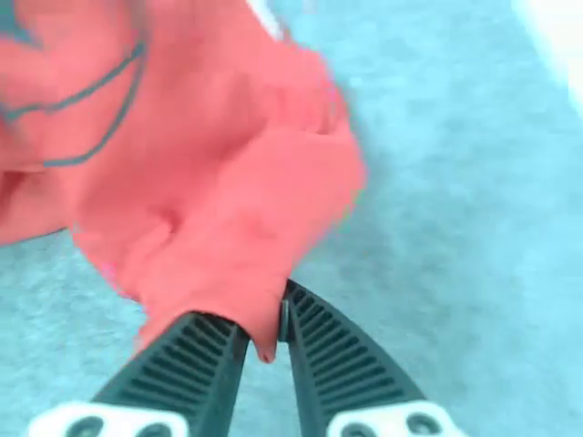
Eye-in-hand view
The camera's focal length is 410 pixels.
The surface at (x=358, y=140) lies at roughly 0.246 m from the camera.
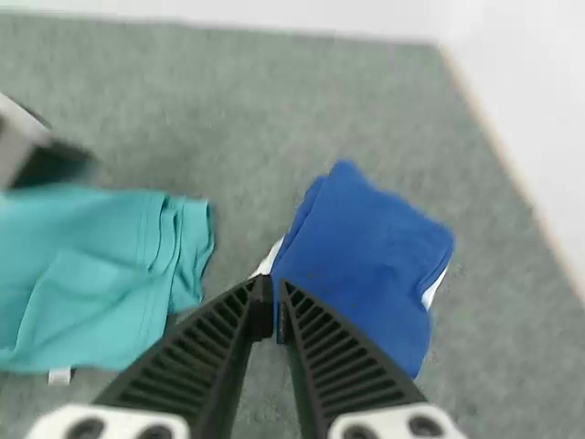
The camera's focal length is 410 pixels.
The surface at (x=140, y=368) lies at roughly 0.088 m from the camera.
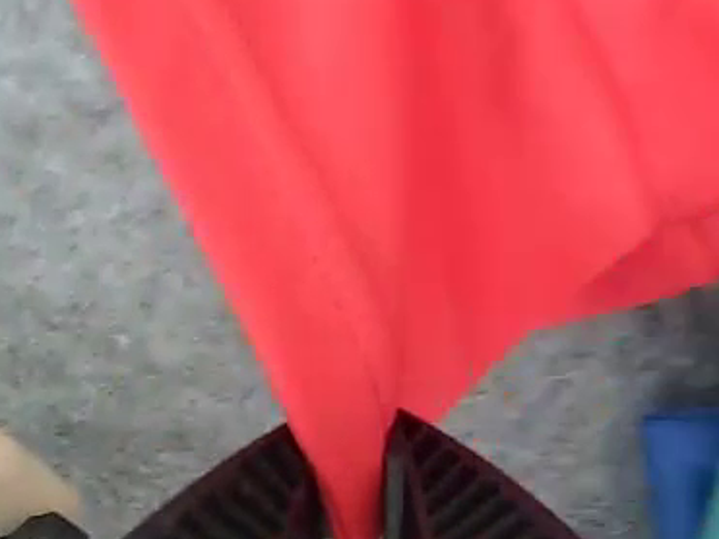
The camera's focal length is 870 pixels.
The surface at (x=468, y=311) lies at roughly 0.172 m from the camera.
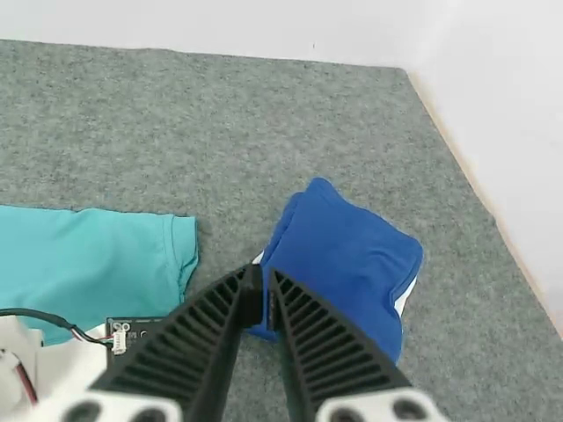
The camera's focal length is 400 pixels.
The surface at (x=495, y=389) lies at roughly 0.402 m from the camera.
